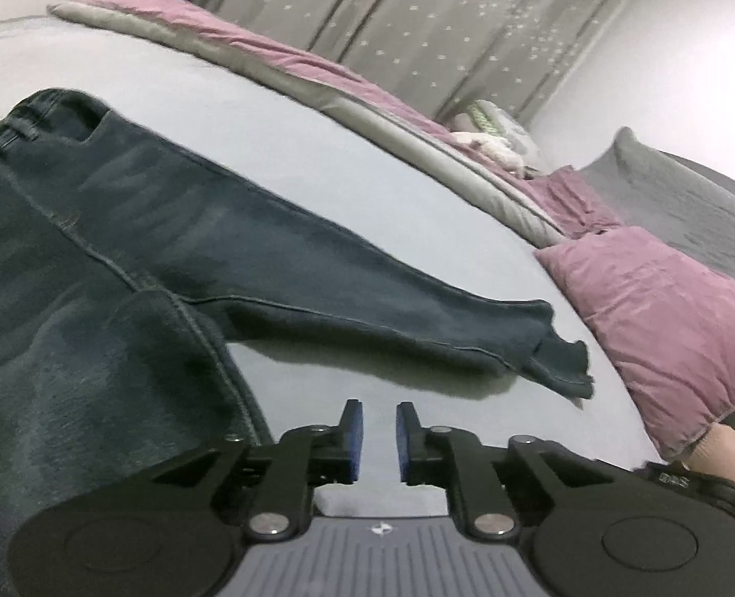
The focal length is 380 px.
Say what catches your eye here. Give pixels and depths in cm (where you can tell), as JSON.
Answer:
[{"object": "pink pillow", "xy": [675, 324], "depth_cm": 56.5}, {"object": "grey bed", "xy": [428, 211]}]

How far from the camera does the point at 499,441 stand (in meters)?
0.303

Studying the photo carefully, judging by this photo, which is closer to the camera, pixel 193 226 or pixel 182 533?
pixel 182 533

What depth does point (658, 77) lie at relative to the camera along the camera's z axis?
4.302 feet

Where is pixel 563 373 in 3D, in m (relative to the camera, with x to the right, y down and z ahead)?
(0.262, 0.098, 0.457)

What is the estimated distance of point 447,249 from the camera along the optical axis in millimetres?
593

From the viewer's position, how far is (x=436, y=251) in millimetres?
556

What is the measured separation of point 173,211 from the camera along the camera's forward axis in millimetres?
289

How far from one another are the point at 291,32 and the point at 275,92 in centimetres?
142.8

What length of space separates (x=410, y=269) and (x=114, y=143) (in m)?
0.338

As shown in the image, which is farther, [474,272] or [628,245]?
[628,245]

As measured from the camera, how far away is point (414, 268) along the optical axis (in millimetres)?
427

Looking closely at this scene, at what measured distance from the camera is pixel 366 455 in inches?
8.84

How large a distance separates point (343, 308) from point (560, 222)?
1.102 metres

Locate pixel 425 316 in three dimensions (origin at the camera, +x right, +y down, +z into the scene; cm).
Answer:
(5.8, 1.8, 38.0)

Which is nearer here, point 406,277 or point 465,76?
point 406,277

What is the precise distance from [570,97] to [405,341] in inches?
96.41

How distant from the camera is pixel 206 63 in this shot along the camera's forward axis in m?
0.765
